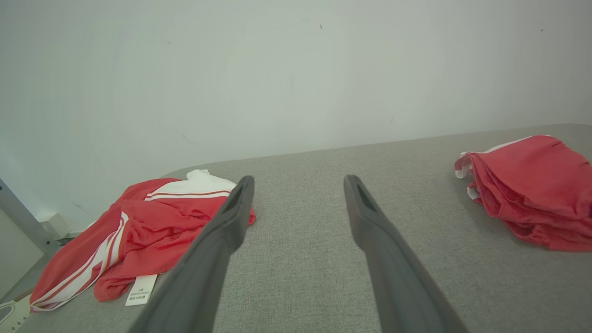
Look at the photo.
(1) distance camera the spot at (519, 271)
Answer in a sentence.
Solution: The depth is 208 millimeters.
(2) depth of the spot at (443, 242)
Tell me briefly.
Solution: About 243 millimeters.
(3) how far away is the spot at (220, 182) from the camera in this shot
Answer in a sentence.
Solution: It's 353 millimeters away.
